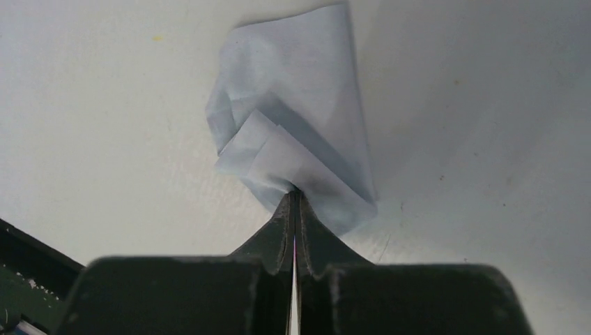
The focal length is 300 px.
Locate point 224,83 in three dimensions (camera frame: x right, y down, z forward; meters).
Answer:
(-0.035, -0.040, 0.142)

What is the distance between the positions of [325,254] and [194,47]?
0.12m

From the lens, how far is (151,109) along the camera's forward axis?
0.524 feet

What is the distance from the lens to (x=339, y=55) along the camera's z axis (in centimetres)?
12.8

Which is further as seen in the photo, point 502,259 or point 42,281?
point 42,281

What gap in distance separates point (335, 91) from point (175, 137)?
89 mm

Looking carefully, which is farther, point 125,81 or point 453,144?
point 125,81

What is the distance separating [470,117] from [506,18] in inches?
1.50

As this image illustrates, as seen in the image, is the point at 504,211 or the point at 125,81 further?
the point at 125,81

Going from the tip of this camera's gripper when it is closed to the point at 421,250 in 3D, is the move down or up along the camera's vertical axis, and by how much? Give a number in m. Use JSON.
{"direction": "down", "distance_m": 0.023}

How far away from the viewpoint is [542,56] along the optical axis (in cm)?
11.3

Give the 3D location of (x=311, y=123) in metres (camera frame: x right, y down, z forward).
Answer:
(0.006, -0.020, 0.139)

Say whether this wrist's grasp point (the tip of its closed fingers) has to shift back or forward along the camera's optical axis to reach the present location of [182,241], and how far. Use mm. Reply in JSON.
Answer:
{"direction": "forward", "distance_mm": 32}

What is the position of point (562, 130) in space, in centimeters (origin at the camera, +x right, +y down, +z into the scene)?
(10.5, -1.5, 11.8)

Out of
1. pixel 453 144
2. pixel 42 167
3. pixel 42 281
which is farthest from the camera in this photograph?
pixel 42 281

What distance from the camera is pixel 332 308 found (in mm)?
33

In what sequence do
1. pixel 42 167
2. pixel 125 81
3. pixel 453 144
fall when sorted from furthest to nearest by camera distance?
1. pixel 42 167
2. pixel 125 81
3. pixel 453 144

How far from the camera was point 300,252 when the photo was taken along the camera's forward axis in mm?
83

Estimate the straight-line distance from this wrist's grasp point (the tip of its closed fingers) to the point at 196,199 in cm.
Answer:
6.0

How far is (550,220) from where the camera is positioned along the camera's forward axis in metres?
0.13

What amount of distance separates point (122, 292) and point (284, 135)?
111 millimetres

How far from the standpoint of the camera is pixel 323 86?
13.3 cm

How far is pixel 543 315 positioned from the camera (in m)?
0.14

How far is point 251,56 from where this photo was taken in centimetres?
13.7

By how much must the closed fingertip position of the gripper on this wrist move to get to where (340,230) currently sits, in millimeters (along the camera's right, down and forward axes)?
(23, 15, 1)

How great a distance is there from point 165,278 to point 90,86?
17.7 centimetres

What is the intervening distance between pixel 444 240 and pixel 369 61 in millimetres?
90
